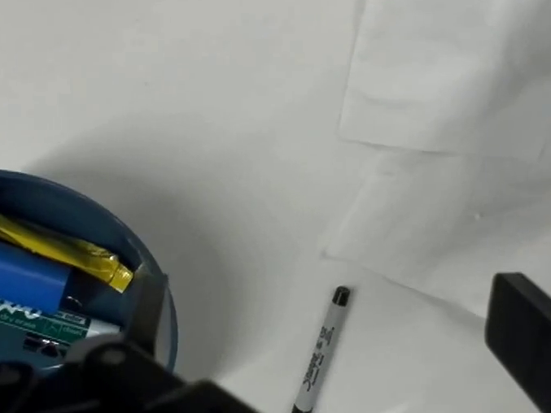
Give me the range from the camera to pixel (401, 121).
~0.342 metres.
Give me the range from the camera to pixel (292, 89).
~0.328 metres.
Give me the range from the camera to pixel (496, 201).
~0.371 metres.
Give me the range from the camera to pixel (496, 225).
~0.376 metres.
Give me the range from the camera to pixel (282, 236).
~0.356 metres.
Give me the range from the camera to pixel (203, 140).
~0.329 metres.
